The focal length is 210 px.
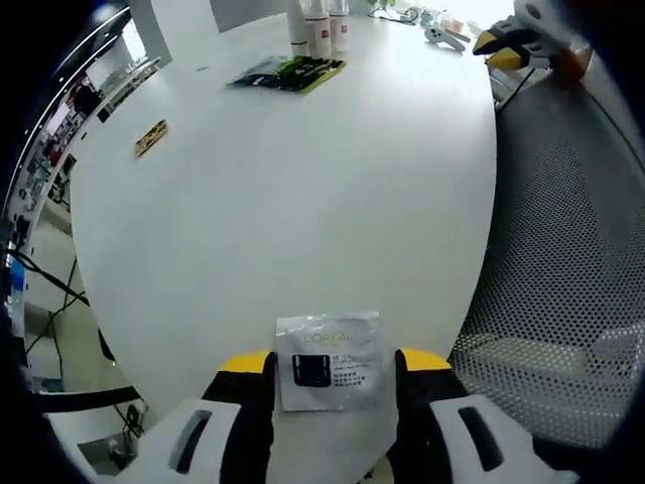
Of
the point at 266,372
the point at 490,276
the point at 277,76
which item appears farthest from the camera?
the point at 277,76

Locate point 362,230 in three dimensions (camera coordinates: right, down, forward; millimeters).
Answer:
(21, -17, 145)

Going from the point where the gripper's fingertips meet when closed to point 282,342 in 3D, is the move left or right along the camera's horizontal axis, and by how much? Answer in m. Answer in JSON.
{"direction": "left", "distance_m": 0.028}

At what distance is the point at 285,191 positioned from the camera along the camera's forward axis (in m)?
0.15

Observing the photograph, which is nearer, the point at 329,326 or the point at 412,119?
the point at 329,326

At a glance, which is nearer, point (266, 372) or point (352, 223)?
point (266, 372)

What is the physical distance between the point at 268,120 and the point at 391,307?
205mm

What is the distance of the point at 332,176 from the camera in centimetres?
15.7

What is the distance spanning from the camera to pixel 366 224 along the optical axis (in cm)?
14.6

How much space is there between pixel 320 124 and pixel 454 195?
0.452 ft

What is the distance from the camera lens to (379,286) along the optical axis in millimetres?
134

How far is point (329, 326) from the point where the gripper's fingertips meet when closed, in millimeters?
7

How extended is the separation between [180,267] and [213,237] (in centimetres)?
3.7

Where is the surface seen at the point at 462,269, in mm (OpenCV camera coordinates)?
(97, 11, 138)

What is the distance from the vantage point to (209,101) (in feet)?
0.66

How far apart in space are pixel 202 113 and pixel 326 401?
333 mm

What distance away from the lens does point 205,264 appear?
13.6 cm

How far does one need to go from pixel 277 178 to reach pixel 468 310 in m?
0.17

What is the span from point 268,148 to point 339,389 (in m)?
0.20

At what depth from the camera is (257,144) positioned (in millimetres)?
169

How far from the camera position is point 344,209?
0.490ft

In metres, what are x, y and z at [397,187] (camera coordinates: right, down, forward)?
(0.051, -0.053, 0.156)

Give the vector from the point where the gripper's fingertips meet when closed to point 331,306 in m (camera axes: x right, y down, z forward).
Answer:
(0.002, -0.019, 0.006)

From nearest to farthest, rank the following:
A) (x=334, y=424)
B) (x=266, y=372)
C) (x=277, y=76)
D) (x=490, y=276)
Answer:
(x=266, y=372)
(x=334, y=424)
(x=490, y=276)
(x=277, y=76)

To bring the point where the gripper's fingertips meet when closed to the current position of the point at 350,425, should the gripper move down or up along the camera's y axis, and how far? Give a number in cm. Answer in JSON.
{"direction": "down", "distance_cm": 6.1}

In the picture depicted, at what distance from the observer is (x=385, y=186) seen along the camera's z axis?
156mm

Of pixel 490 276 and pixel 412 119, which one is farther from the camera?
pixel 412 119
